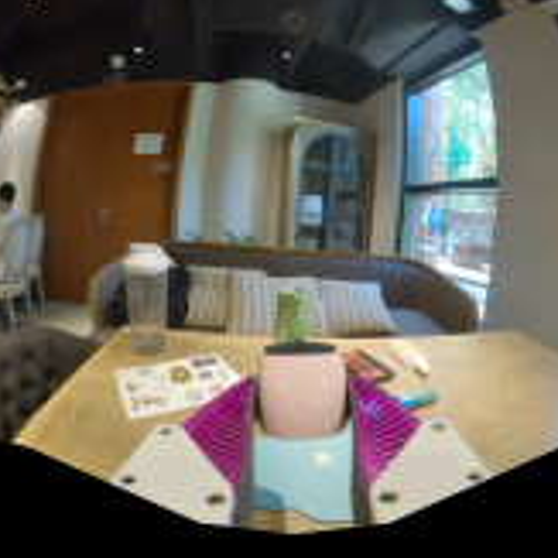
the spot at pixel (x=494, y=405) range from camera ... 0.40 metres
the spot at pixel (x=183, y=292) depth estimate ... 1.38 metres
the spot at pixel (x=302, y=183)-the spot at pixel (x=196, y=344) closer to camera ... the spot at pixel (x=196, y=344)
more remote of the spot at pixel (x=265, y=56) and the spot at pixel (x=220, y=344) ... the spot at pixel (x=265, y=56)
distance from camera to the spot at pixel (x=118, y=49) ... 2.12 metres
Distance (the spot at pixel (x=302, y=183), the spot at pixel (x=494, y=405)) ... 2.56 metres
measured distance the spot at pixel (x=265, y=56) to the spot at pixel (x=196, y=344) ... 3.04 metres
